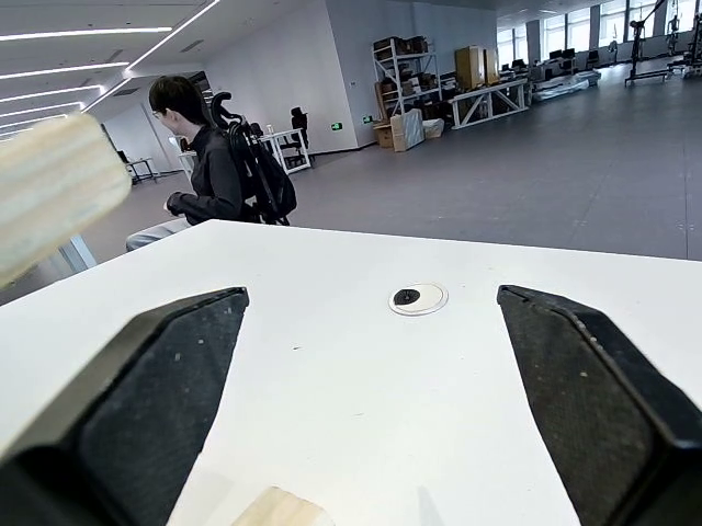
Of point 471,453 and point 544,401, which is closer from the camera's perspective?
point 544,401

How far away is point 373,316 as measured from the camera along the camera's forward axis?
324 mm

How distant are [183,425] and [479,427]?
0.18 meters

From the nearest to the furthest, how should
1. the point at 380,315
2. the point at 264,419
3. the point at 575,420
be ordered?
the point at 575,420 < the point at 264,419 < the point at 380,315

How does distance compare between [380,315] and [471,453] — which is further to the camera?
[380,315]

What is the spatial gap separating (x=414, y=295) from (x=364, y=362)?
101 mm

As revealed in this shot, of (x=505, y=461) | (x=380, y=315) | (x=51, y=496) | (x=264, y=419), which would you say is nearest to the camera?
(x=51, y=496)

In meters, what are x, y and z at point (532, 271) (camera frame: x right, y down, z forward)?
(0.166, -0.007, 0.330)

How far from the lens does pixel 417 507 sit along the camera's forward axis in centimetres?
16.9

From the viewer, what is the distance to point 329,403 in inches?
9.44

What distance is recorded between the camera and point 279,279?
0.45 meters

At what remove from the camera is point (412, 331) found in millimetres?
291

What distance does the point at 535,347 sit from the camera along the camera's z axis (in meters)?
0.08

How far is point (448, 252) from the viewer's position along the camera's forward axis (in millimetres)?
406

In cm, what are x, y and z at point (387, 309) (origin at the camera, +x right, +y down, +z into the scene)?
(2.3, 3.0, 32.8)

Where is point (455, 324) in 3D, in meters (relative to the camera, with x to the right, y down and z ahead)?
(0.078, 0.040, 0.286)

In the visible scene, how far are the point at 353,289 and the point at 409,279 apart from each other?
0.210 ft

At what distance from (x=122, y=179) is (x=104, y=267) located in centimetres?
71.5

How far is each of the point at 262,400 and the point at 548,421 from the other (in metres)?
0.23

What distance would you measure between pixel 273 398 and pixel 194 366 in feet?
0.67

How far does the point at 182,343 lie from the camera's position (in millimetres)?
68

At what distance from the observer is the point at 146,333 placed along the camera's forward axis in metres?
0.06

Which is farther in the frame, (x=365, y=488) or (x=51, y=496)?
(x=365, y=488)
